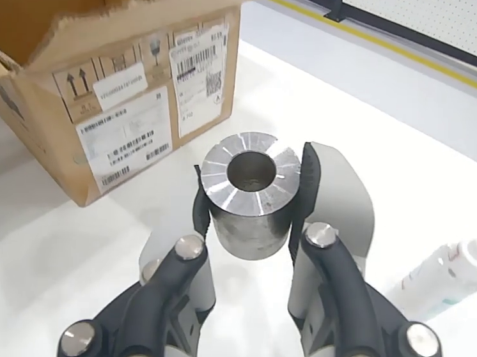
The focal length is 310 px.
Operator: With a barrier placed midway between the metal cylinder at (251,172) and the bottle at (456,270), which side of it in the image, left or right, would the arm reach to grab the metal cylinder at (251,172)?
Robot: left
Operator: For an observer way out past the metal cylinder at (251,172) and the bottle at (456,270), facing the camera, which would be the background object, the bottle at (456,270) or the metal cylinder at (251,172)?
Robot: the metal cylinder
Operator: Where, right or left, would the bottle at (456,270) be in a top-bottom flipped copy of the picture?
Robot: right
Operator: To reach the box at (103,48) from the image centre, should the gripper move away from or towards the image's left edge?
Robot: towards
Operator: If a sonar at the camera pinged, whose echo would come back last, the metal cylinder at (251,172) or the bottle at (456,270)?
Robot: the bottle
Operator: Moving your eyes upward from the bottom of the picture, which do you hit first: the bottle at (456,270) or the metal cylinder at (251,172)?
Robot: the bottle
